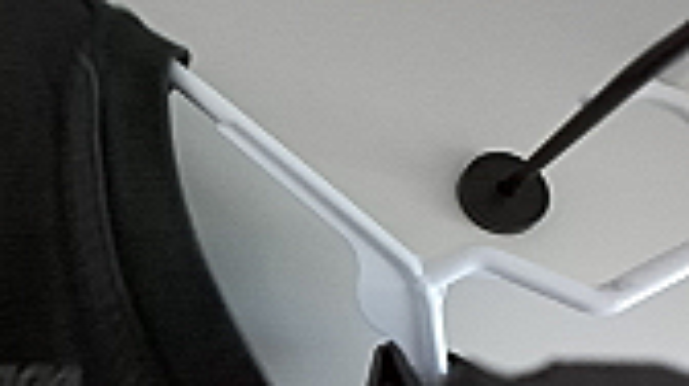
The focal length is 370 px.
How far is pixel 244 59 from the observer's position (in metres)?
0.20

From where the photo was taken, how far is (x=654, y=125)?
192mm

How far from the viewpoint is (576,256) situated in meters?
0.18

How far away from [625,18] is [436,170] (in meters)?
0.15

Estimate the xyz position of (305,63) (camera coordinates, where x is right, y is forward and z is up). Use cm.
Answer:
(-1.8, 19.9, 7.5)

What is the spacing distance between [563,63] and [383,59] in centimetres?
10.0

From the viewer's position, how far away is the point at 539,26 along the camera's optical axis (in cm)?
20.9

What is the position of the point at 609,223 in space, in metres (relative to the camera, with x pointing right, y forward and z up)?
(0.130, 0.177, -0.010)

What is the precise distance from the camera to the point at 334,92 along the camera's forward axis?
0.633ft

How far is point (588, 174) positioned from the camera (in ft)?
0.60

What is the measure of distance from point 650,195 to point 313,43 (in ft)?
0.62

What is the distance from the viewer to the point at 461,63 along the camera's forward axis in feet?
0.66

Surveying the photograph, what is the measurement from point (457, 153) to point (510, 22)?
0.09 m

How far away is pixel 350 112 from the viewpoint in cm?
18.9

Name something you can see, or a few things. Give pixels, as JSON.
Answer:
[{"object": "garment", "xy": [71, 207]}, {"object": "thin white hanger", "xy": [305, 195]}]
